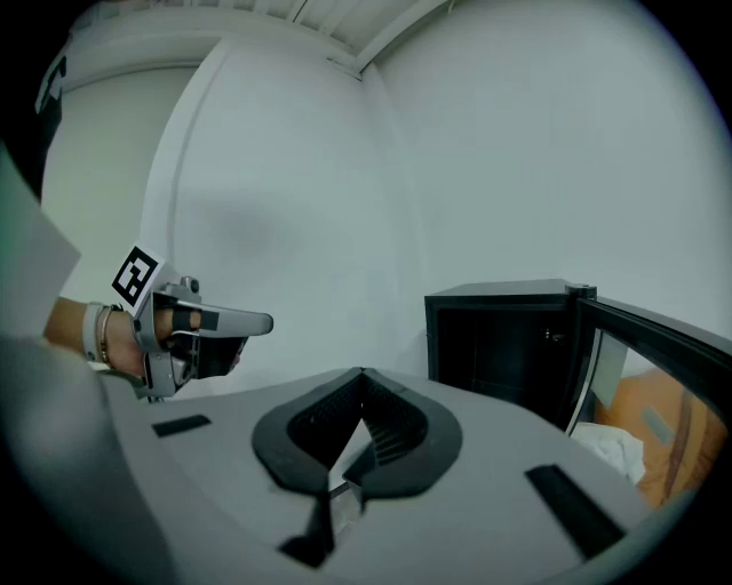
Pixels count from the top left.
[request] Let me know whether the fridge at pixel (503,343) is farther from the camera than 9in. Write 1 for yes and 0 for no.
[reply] 1
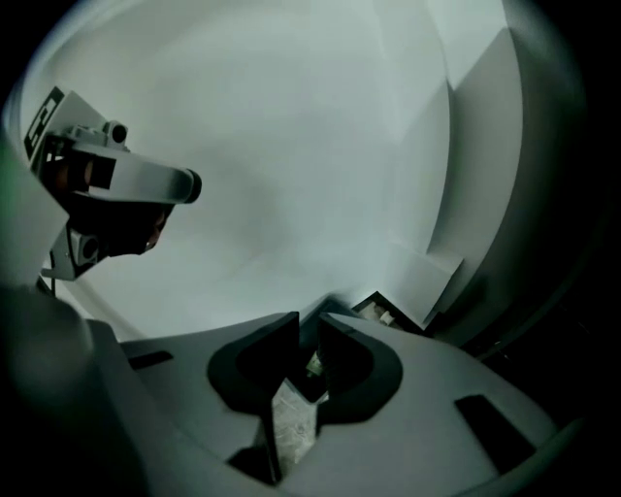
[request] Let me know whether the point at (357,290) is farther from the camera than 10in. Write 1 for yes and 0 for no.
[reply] 1
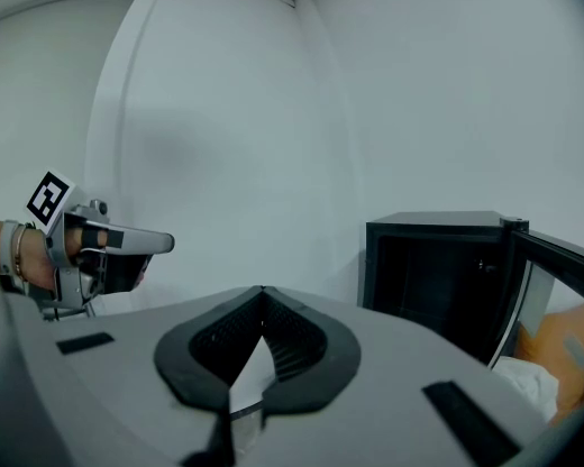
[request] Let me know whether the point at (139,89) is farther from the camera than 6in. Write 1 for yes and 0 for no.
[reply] 1
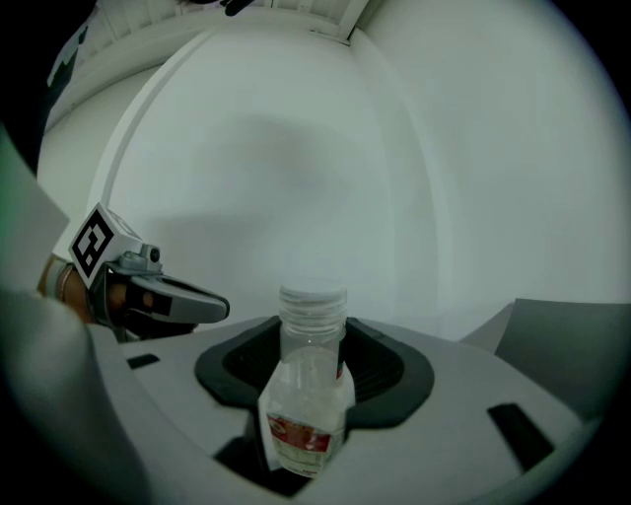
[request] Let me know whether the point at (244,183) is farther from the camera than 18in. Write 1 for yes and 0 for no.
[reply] 0
